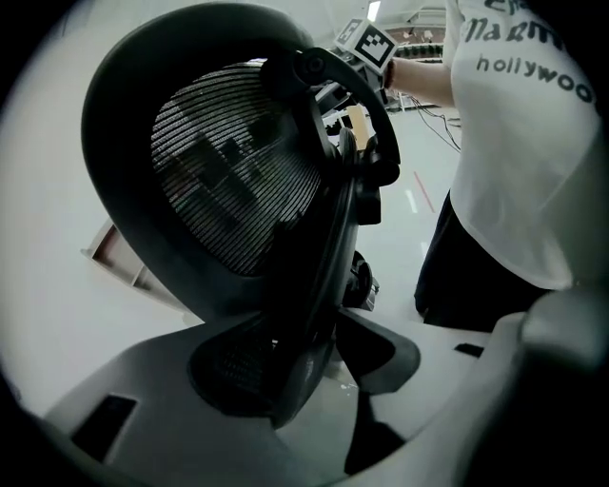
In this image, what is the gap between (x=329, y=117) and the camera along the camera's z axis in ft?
5.956

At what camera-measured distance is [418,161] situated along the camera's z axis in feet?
4.825

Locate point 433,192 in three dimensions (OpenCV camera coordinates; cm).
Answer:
(133.9, -50.0, 112.9)

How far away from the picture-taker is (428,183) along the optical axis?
1212 millimetres

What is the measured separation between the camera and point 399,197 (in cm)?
125.0

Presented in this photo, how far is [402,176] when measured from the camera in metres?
1.406

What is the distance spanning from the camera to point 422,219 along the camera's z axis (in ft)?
3.351

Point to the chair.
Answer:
(238, 171)

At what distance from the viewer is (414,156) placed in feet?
5.100

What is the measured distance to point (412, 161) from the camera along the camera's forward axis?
150.4cm
